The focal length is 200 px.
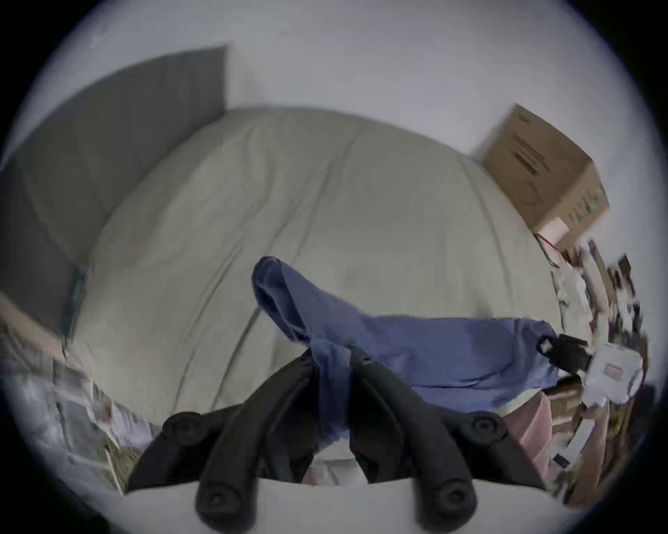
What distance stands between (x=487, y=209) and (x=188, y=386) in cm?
88.4

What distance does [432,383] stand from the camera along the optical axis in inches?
8.93

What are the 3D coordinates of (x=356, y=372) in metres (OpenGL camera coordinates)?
(0.010, -0.048, -0.082)

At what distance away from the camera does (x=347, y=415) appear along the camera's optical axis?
84 millimetres

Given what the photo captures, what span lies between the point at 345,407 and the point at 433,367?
0.220m

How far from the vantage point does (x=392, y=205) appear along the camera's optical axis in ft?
1.355

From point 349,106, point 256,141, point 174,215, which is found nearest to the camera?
point 174,215

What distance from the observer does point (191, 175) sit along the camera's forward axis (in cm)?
37.6

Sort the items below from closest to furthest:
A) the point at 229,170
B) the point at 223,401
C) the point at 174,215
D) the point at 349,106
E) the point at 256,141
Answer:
1. the point at 223,401
2. the point at 174,215
3. the point at 229,170
4. the point at 256,141
5. the point at 349,106

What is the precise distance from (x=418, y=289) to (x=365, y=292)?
3.74 inches

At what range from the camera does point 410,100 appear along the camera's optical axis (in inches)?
27.66

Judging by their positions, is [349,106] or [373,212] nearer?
[373,212]

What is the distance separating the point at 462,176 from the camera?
63.8 cm

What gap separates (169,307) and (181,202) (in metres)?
0.240

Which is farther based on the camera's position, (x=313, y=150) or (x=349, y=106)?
(x=349, y=106)

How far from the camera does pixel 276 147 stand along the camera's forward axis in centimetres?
48.0

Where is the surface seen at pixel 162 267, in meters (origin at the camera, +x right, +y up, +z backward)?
(-0.285, 0.001, -0.249)

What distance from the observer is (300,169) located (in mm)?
429

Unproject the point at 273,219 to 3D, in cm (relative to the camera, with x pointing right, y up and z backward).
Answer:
(-10.8, 8.6, -33.4)

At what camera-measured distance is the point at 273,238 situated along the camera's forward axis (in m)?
0.313

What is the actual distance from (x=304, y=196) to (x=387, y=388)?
14.70 inches

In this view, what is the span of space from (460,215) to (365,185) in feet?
0.910
